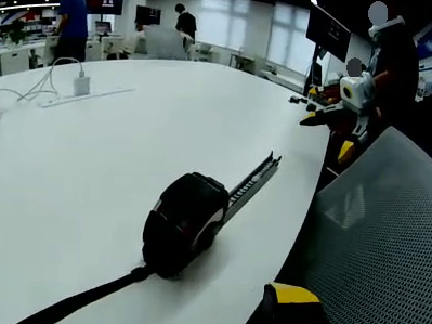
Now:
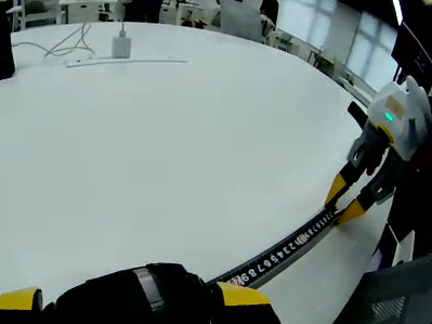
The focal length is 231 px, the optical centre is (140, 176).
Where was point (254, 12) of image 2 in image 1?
[174, 31]
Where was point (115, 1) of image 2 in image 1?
[42, 45]
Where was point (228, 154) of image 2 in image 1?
[192, 144]
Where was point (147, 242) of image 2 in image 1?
hidden
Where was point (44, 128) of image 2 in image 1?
[55, 151]
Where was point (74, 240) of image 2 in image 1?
[120, 209]
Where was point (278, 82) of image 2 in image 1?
[210, 90]
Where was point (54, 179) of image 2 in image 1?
[85, 179]
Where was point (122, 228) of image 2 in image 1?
[147, 195]
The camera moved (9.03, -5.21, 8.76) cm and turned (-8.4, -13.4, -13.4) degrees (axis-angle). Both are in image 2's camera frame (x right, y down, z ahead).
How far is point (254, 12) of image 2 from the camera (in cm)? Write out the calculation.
Match in image 1: (174, 31)
Lens distortion: too large to triangulate
Depth by eye: about 118.2 cm
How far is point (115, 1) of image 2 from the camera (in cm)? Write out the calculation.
Match in image 1: (42, 45)
Lens distortion: too large to triangulate
Depth by eye: about 249.8 cm
